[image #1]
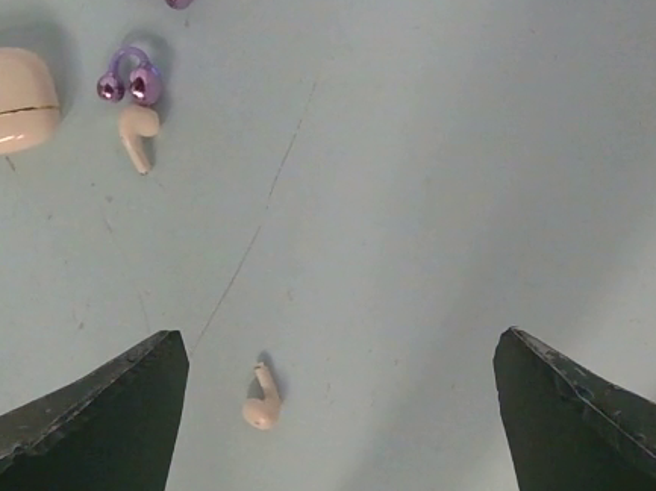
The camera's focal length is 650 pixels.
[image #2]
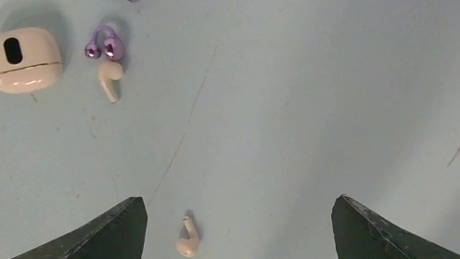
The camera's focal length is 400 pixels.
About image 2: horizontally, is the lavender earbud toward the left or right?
left
